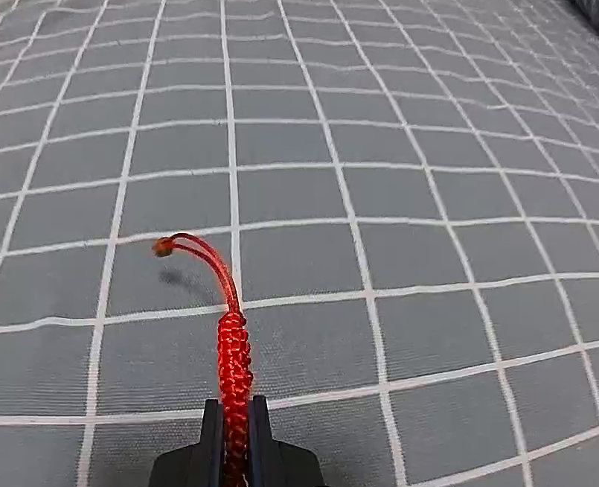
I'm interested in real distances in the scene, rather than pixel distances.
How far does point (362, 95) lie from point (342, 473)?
0.216 meters

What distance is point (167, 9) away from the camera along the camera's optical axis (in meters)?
0.324

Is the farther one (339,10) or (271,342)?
(339,10)

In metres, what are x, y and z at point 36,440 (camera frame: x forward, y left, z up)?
(0.116, 0.081, -0.060)

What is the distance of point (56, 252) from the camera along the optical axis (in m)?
0.165

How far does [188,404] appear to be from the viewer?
134 millimetres

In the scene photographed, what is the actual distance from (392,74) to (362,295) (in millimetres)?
190

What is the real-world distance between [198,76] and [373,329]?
0.608 feet

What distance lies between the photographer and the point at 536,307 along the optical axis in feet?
0.597

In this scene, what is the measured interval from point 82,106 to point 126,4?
0.158 m

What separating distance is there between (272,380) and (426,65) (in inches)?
10.60

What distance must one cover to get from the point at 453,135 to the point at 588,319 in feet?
0.424

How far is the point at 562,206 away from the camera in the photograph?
23.3 centimetres

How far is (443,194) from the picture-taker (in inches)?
8.63

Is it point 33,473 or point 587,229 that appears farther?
point 587,229

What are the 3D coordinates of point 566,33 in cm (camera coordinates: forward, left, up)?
(46.3, -34.3, 27.2)

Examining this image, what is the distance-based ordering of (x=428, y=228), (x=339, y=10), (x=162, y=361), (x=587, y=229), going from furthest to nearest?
1. (x=339, y=10)
2. (x=587, y=229)
3. (x=428, y=228)
4. (x=162, y=361)

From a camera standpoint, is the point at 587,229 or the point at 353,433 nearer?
the point at 353,433

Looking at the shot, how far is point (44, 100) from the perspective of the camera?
23.2 centimetres

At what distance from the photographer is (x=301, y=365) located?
0.490 feet

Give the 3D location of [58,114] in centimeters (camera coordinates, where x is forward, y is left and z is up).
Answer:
(22.4, 13.1, 7.7)

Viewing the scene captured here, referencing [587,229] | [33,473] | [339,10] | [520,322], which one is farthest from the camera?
[339,10]

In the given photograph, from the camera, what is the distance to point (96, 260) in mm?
165
